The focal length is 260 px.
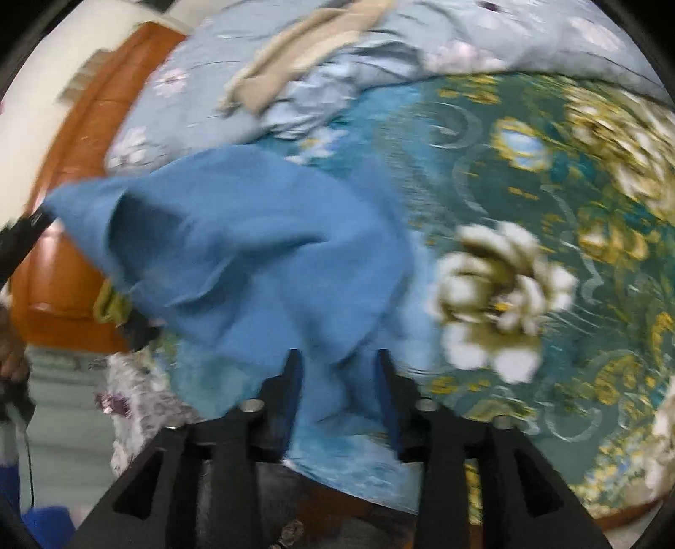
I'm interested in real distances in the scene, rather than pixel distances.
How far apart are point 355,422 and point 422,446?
0.257m

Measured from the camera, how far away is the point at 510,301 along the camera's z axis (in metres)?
0.215

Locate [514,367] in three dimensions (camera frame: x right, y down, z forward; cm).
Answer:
(17.9, 7.8, 20.5)

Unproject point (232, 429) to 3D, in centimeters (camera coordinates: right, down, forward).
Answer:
(-3.2, 4.3, 6.7)

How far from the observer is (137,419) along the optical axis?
0.550 m

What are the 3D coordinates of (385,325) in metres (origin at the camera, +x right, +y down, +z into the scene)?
(0.056, 0.040, 0.282)

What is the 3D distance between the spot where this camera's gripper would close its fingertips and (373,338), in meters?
0.159

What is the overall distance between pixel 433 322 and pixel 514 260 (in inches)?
4.32

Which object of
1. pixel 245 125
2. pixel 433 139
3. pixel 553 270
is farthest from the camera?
pixel 245 125

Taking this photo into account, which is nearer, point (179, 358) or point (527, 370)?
point (527, 370)

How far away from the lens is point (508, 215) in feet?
0.728

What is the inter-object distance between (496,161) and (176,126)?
91.0 cm

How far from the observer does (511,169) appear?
221 mm

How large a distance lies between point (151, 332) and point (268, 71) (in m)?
0.719

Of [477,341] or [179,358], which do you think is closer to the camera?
[477,341]

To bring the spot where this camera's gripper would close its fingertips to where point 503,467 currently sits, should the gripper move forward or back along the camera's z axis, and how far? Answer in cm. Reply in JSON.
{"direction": "back", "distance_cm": 8.4}

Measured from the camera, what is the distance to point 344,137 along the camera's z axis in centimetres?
35.7

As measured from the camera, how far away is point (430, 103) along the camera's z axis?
0.283m

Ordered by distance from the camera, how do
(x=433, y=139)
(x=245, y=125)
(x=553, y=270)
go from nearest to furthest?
(x=553, y=270), (x=433, y=139), (x=245, y=125)

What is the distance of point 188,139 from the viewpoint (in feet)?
1.779

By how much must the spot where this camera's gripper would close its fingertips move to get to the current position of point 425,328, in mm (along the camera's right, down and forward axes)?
(95, 5, 132)

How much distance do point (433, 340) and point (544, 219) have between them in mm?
181

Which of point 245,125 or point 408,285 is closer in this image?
point 408,285

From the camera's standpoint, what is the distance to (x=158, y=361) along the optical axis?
0.609 meters

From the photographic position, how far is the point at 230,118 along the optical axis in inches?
19.16

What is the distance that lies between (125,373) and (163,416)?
20.9 centimetres

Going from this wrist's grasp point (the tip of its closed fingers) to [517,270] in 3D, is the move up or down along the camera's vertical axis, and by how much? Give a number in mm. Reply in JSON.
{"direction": "up", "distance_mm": 56}
